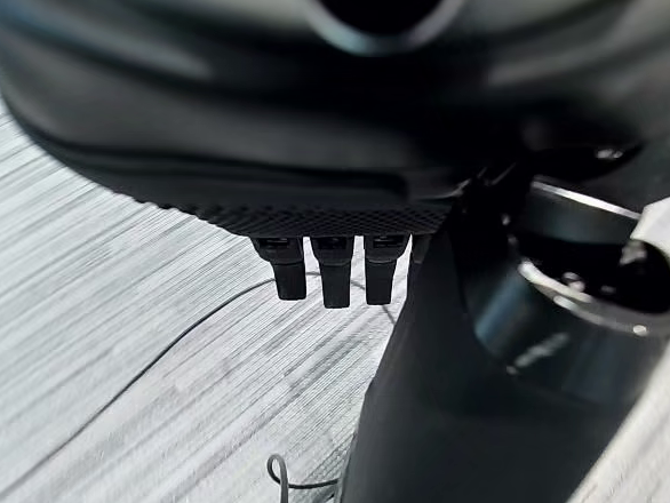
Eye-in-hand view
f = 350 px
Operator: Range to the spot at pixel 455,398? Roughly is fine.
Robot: around 6 centimetres
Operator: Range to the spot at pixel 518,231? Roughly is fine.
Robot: around 6 centimetres
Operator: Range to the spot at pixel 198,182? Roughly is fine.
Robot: around 7 centimetres
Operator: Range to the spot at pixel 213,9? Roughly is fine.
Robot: around 4 centimetres
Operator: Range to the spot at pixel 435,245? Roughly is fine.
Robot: around 7 centimetres
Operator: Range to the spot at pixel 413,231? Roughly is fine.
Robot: around 9 centimetres
